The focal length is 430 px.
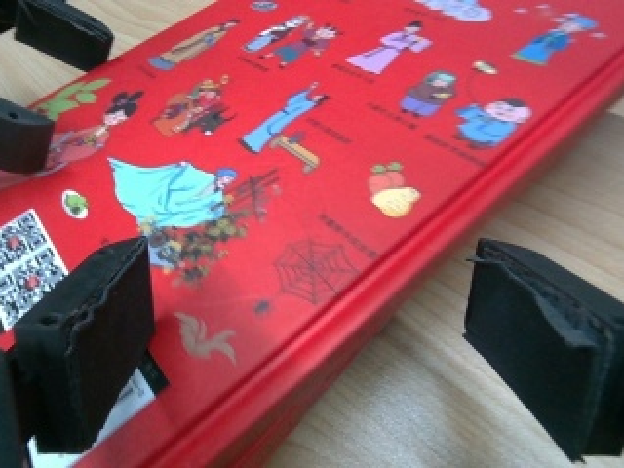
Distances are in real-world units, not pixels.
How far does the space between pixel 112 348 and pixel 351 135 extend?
0.082 metres

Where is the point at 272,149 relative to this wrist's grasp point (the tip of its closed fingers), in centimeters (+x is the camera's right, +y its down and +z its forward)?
(-1.0, -3.1, 0.9)

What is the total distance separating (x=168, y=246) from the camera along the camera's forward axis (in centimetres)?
9.9

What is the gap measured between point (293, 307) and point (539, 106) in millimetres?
84

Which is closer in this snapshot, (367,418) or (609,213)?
(367,418)

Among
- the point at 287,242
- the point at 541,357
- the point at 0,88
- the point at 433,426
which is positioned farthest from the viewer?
the point at 0,88

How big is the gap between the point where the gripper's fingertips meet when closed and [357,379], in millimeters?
42

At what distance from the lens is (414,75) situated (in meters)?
0.138

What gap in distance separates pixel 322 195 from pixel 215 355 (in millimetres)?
44

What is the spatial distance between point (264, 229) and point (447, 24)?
0.114 metres

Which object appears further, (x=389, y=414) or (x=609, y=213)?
(x=609, y=213)

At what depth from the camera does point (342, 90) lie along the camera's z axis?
13.9 centimetres

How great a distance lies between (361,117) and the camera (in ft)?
0.409

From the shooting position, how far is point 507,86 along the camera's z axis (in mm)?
124

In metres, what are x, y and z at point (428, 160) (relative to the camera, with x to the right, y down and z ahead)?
(0.028, -0.018, 0.105)

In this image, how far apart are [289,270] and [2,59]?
0.315 meters

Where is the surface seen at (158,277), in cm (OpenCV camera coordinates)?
(-3.5, 1.0, 9.4)

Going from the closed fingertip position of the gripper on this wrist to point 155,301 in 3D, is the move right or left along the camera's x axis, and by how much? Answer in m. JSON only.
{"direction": "left", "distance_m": 0.033}

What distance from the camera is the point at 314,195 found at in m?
0.102

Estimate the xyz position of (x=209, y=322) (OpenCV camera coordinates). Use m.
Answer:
(-0.021, 0.018, 0.085)

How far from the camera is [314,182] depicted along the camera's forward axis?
0.105 metres

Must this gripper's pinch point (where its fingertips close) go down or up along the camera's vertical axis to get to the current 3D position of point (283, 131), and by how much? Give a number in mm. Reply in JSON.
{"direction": "up", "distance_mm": 38}

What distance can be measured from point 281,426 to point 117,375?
3.8 centimetres

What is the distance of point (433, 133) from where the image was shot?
11.2cm

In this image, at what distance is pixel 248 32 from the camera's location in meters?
0.183

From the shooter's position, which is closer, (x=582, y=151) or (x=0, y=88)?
(x=582, y=151)

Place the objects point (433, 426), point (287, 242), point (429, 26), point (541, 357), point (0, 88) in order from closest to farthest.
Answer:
point (541, 357)
point (287, 242)
point (433, 426)
point (429, 26)
point (0, 88)
